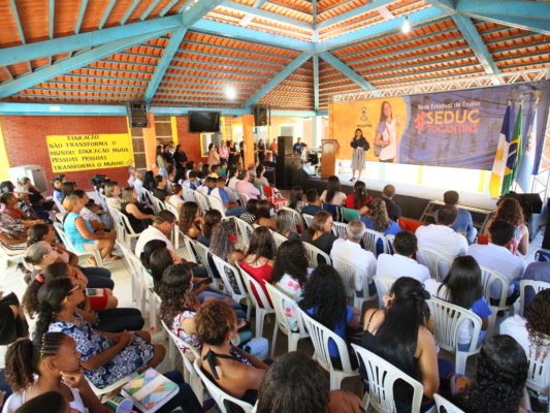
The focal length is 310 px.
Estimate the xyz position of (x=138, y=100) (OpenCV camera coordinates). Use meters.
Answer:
(-4.29, -3.34, 10.03)

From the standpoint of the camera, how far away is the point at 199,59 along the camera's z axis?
9210mm

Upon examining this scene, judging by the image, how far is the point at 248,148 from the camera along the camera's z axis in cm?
1302

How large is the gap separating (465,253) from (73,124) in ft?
36.0

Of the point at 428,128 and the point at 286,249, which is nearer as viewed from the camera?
the point at 286,249

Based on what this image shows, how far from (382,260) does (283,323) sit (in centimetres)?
98

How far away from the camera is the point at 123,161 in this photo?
1080 cm

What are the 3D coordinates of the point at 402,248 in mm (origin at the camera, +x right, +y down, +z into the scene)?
(1048, 342, 2515)

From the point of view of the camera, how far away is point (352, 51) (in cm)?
990

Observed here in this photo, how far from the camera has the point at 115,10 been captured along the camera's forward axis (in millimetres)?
4948

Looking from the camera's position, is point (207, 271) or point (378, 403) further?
point (207, 271)

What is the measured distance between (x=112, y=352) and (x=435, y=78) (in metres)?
10.6

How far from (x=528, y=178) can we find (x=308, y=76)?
29.2 feet

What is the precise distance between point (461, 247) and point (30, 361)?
131 inches

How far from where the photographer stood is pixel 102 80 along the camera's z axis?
28.6 ft

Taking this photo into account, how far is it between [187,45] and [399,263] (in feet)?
27.4

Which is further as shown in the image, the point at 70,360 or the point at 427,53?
the point at 427,53

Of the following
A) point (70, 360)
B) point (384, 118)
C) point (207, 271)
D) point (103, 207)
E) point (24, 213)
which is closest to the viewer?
point (70, 360)

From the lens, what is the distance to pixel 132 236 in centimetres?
492

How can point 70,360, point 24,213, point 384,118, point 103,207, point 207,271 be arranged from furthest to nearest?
point 384,118 > point 103,207 > point 24,213 > point 207,271 > point 70,360

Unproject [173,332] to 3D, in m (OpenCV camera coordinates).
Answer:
(-0.62, 0.78, 1.96)

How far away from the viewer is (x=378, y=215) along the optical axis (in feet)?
11.7

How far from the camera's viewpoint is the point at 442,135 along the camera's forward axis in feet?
23.0
